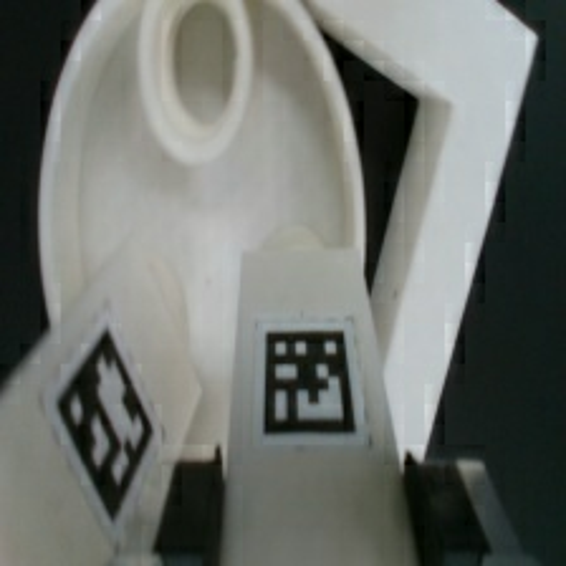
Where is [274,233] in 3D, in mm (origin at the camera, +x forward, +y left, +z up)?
(153, 5, 10)

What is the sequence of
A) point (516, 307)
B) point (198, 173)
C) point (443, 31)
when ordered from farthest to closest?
1. point (516, 307)
2. point (198, 173)
3. point (443, 31)

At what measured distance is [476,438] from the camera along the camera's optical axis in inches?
6.91

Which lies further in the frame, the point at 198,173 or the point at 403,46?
the point at 198,173

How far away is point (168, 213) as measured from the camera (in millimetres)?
150

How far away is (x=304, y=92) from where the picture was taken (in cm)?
13.9

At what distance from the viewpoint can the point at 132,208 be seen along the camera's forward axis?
0.15 m

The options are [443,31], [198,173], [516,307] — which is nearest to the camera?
[443,31]

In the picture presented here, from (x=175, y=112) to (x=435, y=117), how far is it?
0.09 m

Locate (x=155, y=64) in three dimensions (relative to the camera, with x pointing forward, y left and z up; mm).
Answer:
(127, 42, 38)

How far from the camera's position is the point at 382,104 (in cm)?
15.2

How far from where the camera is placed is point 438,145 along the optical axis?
0.437 ft

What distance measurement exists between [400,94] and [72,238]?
0.405 feet

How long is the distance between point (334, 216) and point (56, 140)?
9.5 cm

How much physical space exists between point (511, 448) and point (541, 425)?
0.01 meters

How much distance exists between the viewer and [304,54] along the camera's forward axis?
5.13 inches

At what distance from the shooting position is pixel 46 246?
0.433 ft

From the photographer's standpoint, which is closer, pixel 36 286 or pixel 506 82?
pixel 506 82

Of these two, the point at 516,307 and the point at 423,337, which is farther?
the point at 516,307

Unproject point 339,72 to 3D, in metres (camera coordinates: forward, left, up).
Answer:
(0.150, -0.020, 0.044)

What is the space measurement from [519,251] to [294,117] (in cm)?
9.9

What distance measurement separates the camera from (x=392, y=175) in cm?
15.7

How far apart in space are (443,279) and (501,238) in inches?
1.74
